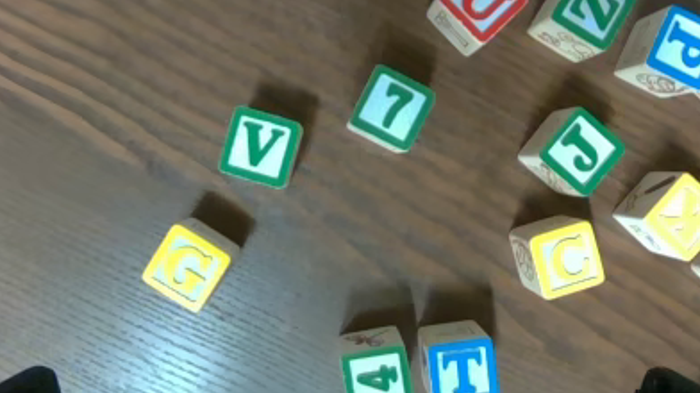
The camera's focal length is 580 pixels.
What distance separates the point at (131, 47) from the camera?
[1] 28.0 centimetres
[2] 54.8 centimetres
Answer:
1
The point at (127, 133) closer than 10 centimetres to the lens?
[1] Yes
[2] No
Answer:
2
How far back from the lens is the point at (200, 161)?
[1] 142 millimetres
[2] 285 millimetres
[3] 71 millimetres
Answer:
2
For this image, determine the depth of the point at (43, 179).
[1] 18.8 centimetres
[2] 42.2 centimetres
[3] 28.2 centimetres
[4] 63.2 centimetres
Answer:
3
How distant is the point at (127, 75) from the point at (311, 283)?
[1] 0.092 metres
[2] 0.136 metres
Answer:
2
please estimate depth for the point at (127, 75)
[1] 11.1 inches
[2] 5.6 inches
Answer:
1
